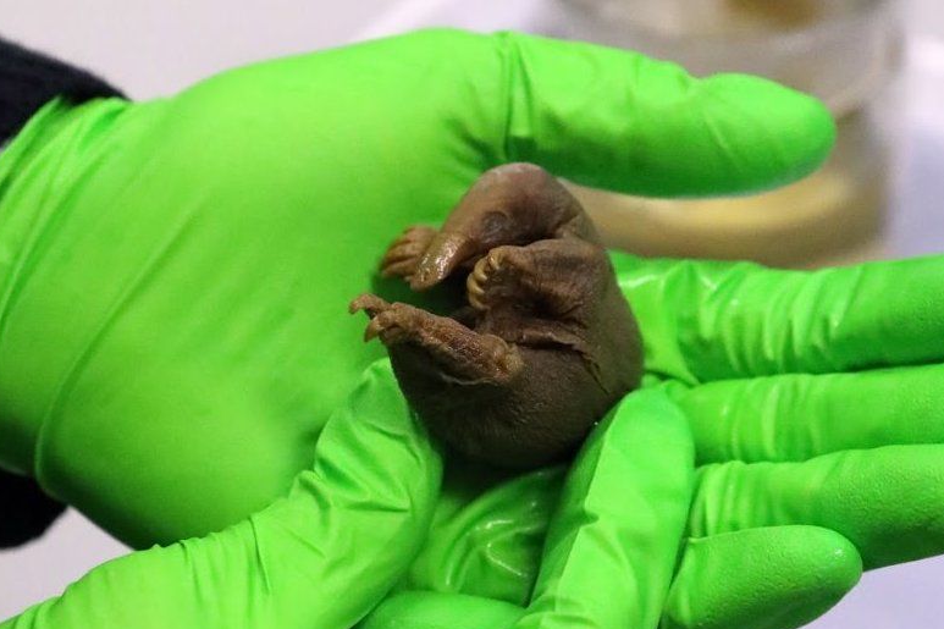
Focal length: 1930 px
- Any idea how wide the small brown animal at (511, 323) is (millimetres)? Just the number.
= 47
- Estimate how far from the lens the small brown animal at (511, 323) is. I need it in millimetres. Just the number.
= 343
